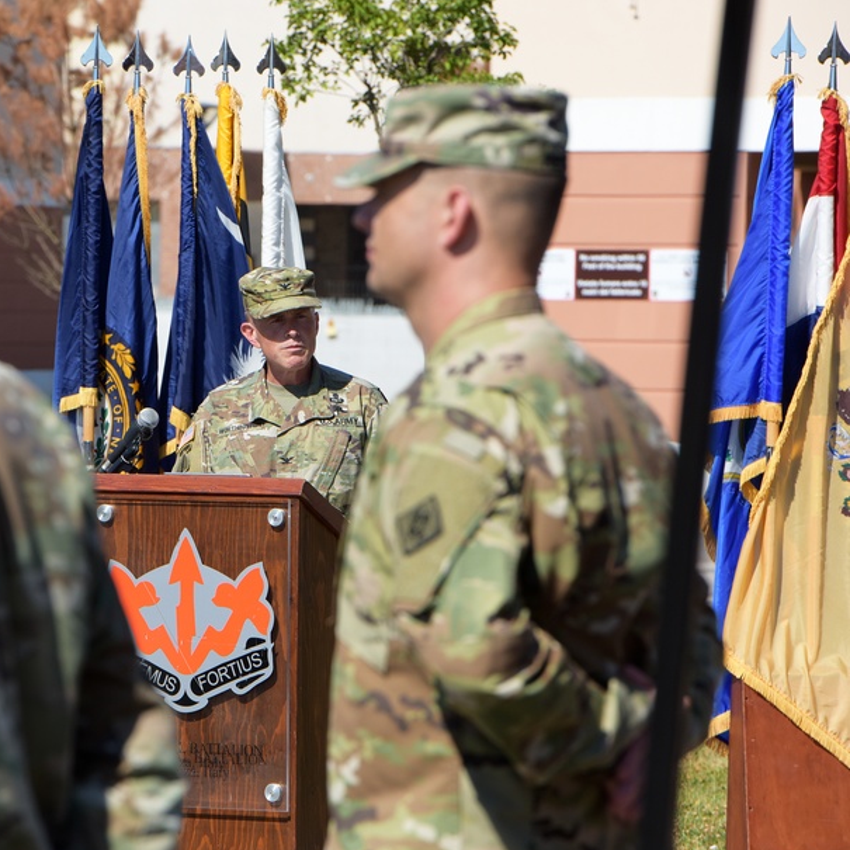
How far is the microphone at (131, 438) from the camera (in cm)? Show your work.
Edges: (155, 409), (110, 472)
Physical size across the view ≈ 20.4 cm
Size in pixels = √((155 - 110)² + (472 - 409)²) = 77 px
Focal length ≈ 3480 px
Depth = focal length · physical size / size in pixels = 3480 · 20.4 / 77 = 922.0 cm
